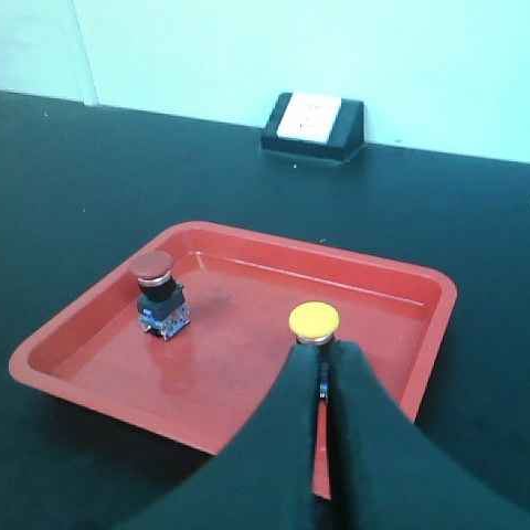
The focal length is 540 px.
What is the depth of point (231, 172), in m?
0.818
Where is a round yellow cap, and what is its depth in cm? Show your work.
Location: (315, 320)
Endpoints: (289, 321), (339, 321)
Apparent size = 339 - 289 = 50 px
True size ≈ 3.8 cm
Distance from the camera = focal length × true size / apparent size = 540 × 3.8 / 50 = 41.0 cm
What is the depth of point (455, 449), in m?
0.408
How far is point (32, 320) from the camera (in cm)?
54.3
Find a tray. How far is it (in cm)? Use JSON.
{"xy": [189, 389], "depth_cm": 45.8}
